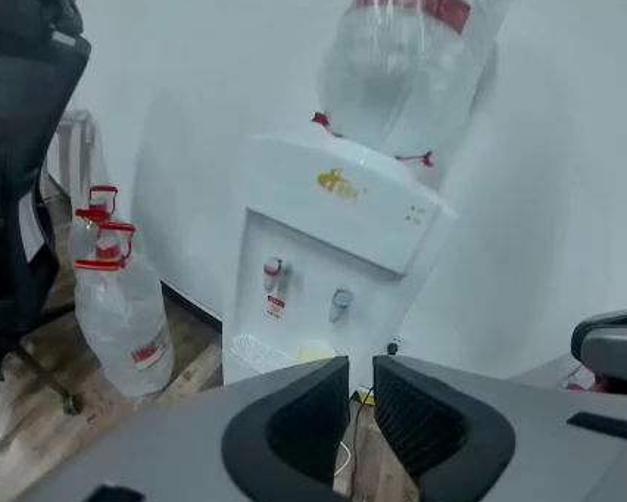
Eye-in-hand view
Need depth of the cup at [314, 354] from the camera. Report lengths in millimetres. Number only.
387
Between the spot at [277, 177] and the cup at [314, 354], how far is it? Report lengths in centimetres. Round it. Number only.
30
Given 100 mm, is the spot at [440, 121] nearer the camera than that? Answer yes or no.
no
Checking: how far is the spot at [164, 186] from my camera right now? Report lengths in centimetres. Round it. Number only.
73
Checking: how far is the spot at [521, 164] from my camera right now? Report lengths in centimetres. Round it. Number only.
35
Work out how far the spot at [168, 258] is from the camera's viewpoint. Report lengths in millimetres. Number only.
854
